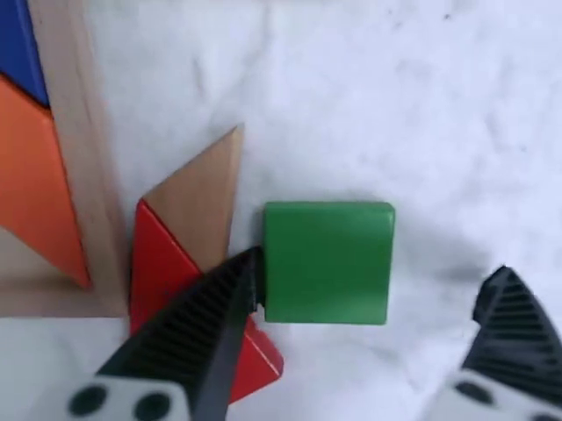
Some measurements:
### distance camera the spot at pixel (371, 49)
about 10.0 cm

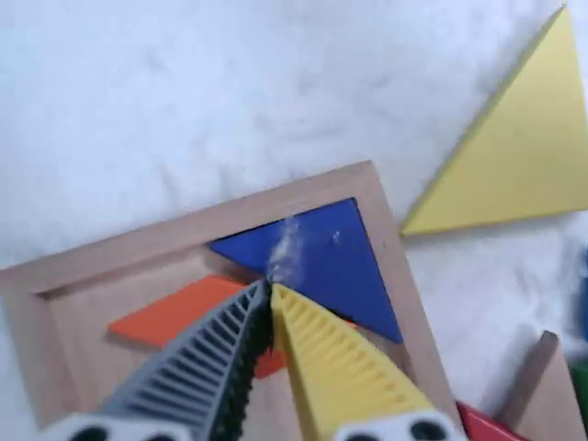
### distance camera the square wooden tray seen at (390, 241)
about 11.8 cm

